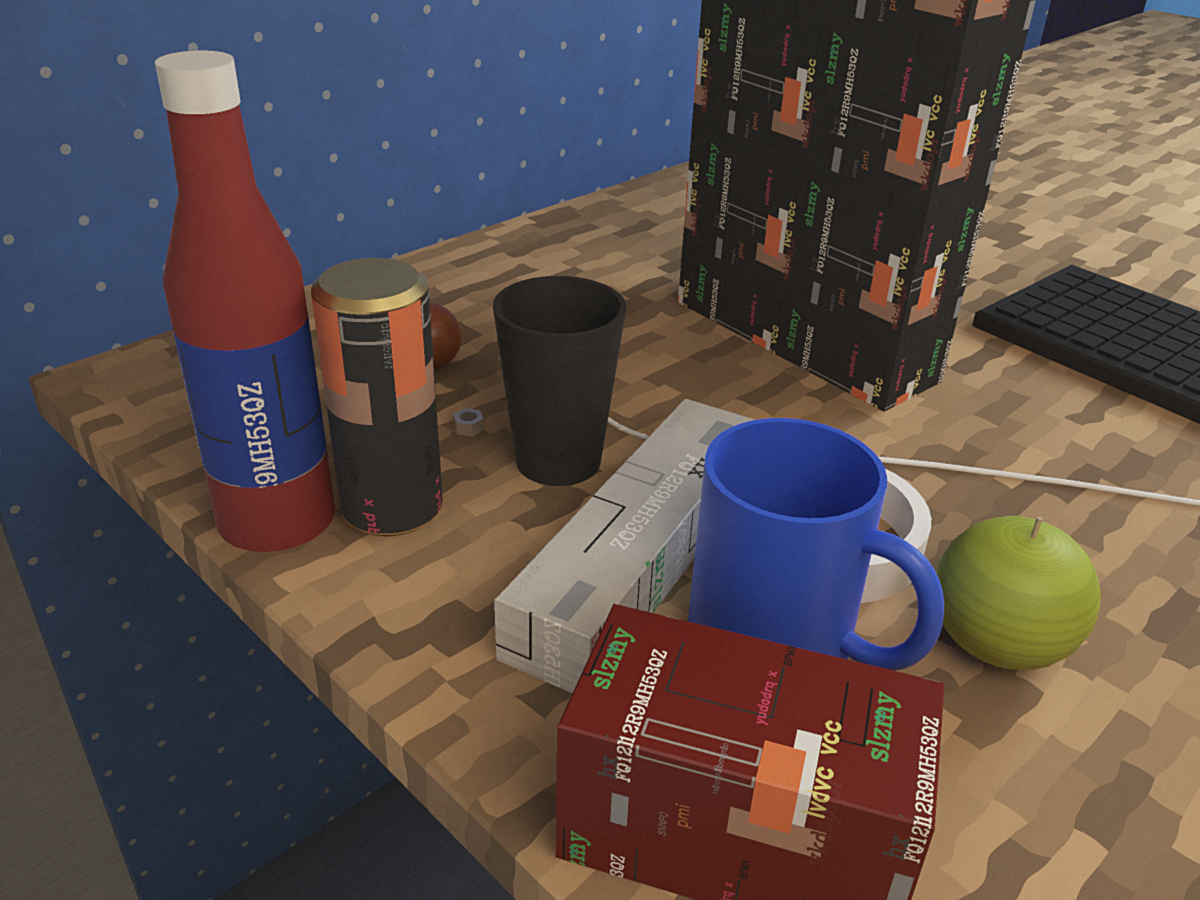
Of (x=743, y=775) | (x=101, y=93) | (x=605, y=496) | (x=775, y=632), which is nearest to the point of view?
(x=743, y=775)

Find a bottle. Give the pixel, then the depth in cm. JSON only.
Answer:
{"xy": [240, 321], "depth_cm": 46.2}

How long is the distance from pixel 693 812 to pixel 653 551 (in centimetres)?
14.8

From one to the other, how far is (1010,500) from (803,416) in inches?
5.13

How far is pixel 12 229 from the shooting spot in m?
0.785

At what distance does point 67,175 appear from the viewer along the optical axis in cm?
79.6

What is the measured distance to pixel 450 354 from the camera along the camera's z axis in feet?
2.198

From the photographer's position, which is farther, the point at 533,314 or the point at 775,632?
the point at 533,314

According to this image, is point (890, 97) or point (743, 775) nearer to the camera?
point (743, 775)

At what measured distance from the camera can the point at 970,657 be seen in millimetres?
487

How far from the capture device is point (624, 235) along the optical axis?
0.874m

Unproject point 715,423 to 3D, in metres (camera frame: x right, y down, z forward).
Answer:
(0.062, -0.014, 0.573)

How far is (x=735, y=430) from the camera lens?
45.7 centimetres

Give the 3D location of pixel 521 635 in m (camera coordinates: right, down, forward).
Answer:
(-0.034, 0.080, 0.458)

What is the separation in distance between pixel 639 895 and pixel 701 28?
0.512 metres

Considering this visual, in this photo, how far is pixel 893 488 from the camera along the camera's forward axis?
556 millimetres

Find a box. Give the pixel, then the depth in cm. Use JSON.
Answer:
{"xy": [745, 766], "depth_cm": 34.1}

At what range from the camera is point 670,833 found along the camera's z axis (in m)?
0.365

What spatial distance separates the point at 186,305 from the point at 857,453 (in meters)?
0.295
